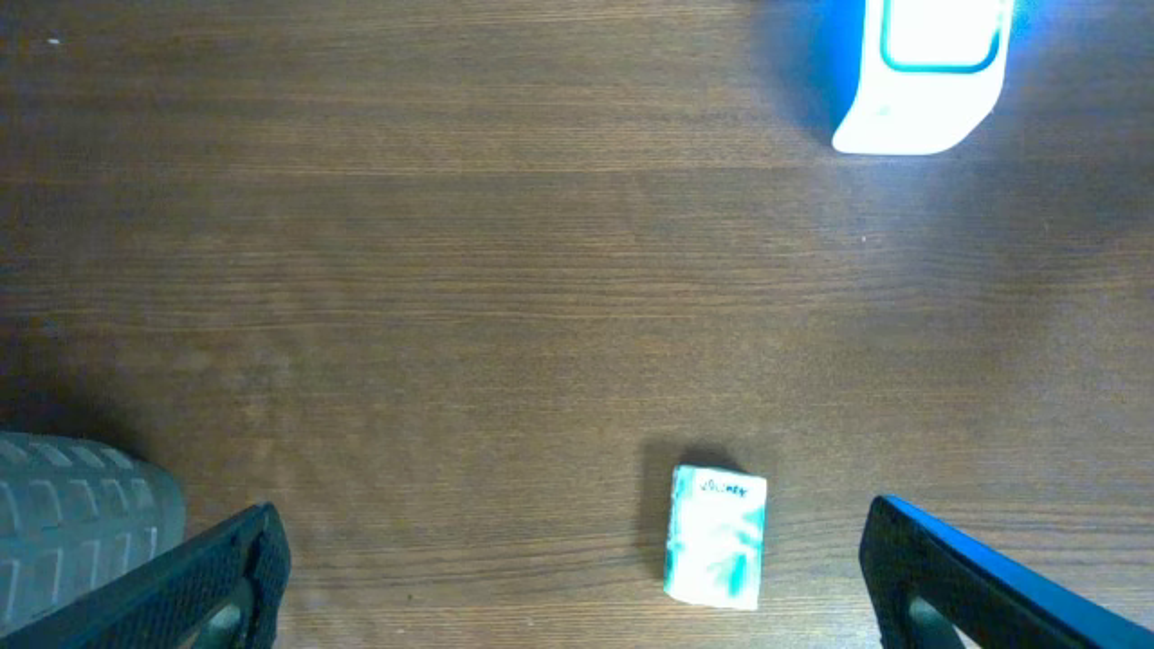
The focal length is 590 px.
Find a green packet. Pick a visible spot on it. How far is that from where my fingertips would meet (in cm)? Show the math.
Where the fingertips would meet: at (573, 533), depth: about 9.5 cm
Green packet: at (718, 496), depth: about 34.5 cm
Forward = object depth - fingertip depth = 34.5 - 9.5 = 25.0 cm
Right of the fingertips: about 8.3 cm
Down from the fingertips: about 6.7 cm
Total distance = sqrt(forward^2 + right^2 + down^2) = sqrt(25.0^2 + 8.3^2 + 6.7^2) = 27.2 cm
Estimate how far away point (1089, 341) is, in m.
0.395
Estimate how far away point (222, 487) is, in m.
0.368
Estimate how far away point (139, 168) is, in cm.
40.5
